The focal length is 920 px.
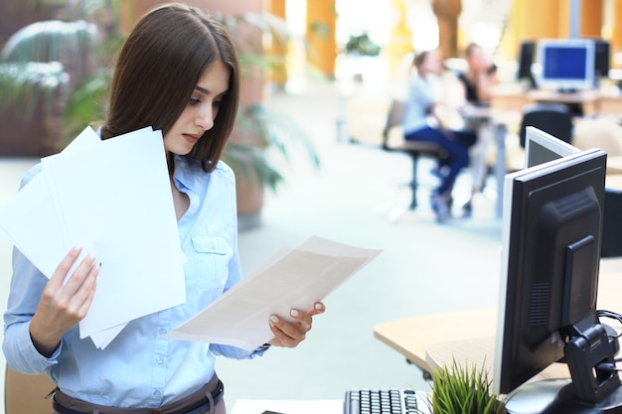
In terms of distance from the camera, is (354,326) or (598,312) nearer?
(598,312)

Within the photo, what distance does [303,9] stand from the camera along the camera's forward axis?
71.7 feet

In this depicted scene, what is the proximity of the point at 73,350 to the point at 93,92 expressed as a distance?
3.50m

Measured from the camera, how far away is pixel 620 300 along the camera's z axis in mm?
2412

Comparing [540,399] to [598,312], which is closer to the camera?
[540,399]

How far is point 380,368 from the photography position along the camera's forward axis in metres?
4.16

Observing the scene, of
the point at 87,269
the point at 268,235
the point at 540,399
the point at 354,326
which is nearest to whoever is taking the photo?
the point at 87,269

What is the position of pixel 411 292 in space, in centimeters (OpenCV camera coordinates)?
(59, 50, 538)

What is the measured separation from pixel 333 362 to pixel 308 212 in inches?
139

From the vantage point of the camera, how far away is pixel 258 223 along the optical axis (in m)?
7.11

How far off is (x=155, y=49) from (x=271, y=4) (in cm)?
1862

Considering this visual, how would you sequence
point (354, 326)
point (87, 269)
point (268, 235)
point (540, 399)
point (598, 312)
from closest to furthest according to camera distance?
point (87, 269)
point (540, 399)
point (598, 312)
point (354, 326)
point (268, 235)

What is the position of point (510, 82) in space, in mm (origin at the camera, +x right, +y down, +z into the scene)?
(2613, -1629, 12109)

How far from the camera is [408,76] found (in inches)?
322

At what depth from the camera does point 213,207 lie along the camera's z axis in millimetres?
1810

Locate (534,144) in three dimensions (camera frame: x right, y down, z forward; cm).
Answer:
(48, -13, 198)

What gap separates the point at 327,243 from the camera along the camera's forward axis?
1.49 meters

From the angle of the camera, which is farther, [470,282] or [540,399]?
[470,282]

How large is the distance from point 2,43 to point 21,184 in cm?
911

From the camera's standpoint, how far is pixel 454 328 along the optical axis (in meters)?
2.29

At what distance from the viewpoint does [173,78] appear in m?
1.63

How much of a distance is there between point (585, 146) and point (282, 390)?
2.46 m

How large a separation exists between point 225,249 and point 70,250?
1.27 ft
